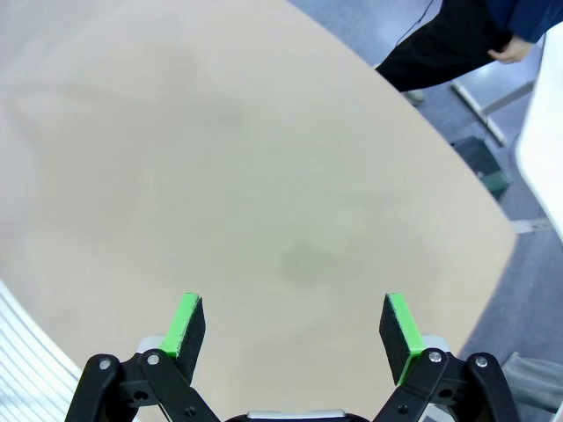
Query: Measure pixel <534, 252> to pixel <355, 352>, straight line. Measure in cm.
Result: about 195.1 centimetres
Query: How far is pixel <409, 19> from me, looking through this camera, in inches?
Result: about 64.1 inches
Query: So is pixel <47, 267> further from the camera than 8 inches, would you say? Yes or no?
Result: yes
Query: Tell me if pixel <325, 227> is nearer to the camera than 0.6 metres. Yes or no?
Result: yes
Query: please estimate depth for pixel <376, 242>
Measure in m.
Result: about 0.412 metres
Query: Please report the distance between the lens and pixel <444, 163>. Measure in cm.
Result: about 45.5 centimetres
